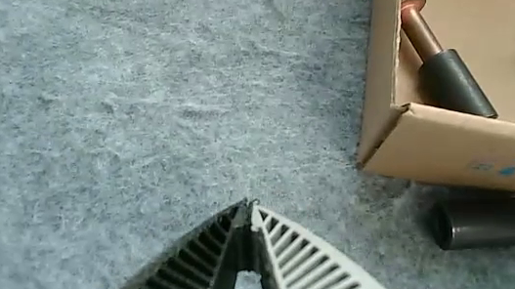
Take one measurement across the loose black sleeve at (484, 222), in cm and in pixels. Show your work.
True span ≈ 1.9 cm
Opposite edges: (483, 198), (485, 247)
Span in the image = sqrt((485 - 483)^2 + (247 - 198)^2) = 49 px
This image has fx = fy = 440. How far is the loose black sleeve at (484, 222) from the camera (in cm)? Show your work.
Depth = focal length * true span / span in the image = 440 * 1.9 / 49 = 17.1 cm
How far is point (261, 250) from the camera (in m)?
0.114
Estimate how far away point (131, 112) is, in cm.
18.7
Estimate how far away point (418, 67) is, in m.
0.198
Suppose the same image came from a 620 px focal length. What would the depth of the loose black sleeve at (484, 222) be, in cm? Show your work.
Depth = focal length * true span / span in the image = 620 * 1.9 / 49 = 24.0 cm
